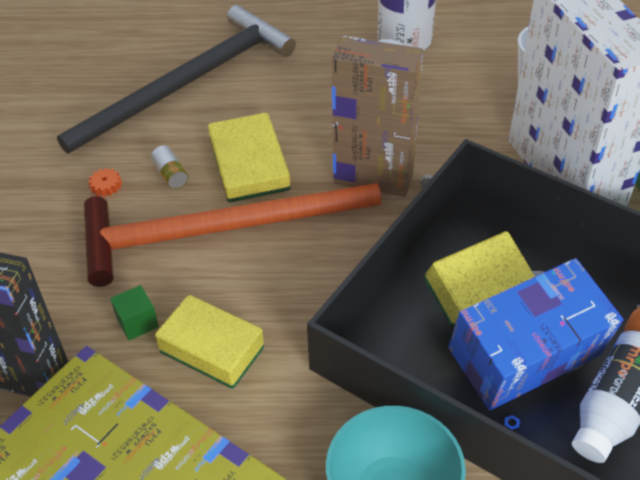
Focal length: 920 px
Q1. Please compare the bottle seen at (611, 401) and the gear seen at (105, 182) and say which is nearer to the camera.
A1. the bottle

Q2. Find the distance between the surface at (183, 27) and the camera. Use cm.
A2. 127.3 centimetres

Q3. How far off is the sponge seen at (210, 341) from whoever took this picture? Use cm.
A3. 88.1 centimetres

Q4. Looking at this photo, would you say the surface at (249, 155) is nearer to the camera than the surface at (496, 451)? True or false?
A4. false

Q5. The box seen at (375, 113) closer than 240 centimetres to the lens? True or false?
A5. true

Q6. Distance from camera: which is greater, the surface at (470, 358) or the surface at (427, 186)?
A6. the surface at (427, 186)

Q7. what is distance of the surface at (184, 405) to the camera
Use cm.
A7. 87.2 centimetres

